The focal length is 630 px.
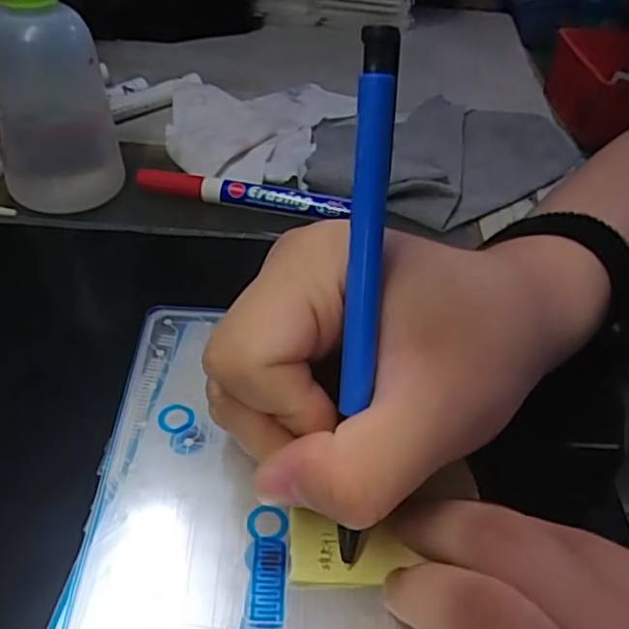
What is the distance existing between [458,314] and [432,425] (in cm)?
3.2

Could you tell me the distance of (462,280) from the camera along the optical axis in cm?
17.5

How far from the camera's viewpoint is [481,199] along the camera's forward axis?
1.371 ft

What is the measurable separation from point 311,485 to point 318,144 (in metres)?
0.345

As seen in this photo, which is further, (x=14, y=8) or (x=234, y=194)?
(x=234, y=194)

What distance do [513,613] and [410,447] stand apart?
0.132 ft

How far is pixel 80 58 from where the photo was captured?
0.330 m

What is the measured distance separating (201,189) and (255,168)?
1.75 inches

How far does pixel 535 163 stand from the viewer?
0.438 m

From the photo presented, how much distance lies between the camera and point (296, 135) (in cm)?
45.3

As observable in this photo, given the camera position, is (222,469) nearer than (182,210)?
Yes

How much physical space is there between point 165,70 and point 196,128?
14.2 centimetres

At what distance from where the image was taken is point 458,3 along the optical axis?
2.411 ft

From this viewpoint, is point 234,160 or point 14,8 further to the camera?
point 234,160

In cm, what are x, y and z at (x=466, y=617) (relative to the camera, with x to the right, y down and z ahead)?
(3.2, 6.4, 13.3)

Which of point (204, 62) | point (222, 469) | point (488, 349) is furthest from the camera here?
point (204, 62)

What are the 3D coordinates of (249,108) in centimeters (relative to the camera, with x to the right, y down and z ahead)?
(-4.9, -15.3, 47.0)

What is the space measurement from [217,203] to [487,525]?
278mm

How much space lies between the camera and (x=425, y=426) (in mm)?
152

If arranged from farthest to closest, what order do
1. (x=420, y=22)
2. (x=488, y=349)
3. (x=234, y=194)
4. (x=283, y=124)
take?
(x=420, y=22), (x=283, y=124), (x=234, y=194), (x=488, y=349)

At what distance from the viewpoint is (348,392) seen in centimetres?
16.2

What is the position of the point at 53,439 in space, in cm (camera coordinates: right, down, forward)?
(-17.4, 8.4, 42.2)

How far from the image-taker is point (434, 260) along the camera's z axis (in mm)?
174
